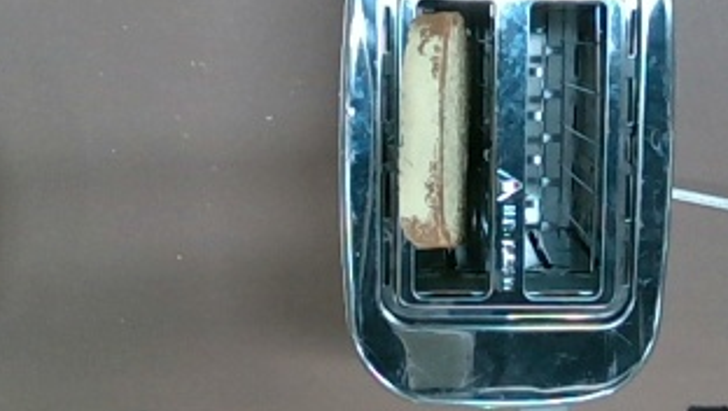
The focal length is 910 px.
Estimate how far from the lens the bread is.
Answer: Approx. 37.4 cm
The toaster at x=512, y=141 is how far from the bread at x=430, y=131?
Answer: Approx. 5.4 cm
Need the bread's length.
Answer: Approx. 10.0 cm
